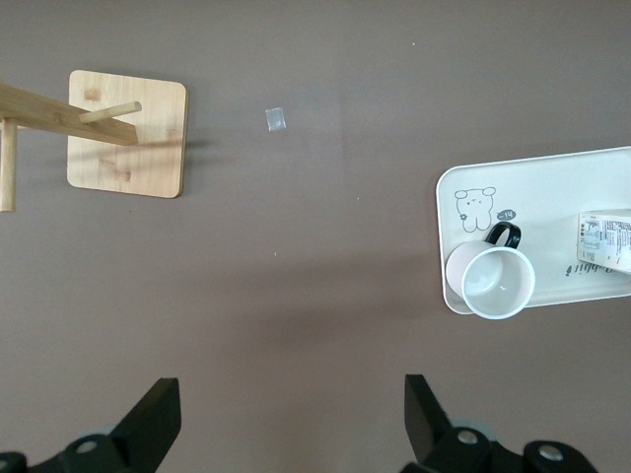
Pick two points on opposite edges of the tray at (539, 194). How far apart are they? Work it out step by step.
True span ~ 22.3 cm
Edge pixels: (529, 157), (546, 304)
Span in pixels = sqrt((546 - 529)**2 + (304 - 157)**2) = 148 px
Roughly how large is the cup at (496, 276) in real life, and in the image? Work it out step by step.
True span ~ 10.9 cm
Edge pixels: (475, 241), (517, 312)
Span in pixels = sqrt((517 - 475)**2 + (312 - 241)**2) = 82 px
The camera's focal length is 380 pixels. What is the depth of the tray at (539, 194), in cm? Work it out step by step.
Depth = focal length * true span / span in pixels = 380 * 22.3 / 148 = 57.3 cm
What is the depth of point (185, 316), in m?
0.578
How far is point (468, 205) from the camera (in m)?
0.554
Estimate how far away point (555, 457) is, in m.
0.092
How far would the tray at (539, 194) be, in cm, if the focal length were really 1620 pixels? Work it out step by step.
Depth = focal length * true span / span in pixels = 1620 * 22.3 / 148 = 244.1 cm
